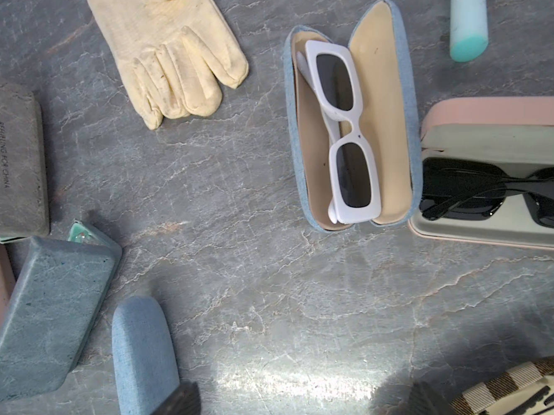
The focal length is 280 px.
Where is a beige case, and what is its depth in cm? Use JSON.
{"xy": [525, 134], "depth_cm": 17.1}
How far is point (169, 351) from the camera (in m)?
0.288
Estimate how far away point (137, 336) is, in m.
0.256
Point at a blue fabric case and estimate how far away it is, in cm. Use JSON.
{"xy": [400, 35], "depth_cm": 20.2}
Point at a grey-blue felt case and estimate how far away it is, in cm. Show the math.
Position in the image: (67, 273)
Endpoints: (20, 398), (77, 243)
Span in the image = sqrt((77 - 20)^2 + (398 - 243)^2) = 165 px
Physical span ≈ 16.0 cm
Distance = focal length * physical span / span in the image = 280 * 16.0 / 165 = 27.2 cm
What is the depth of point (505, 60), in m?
0.231
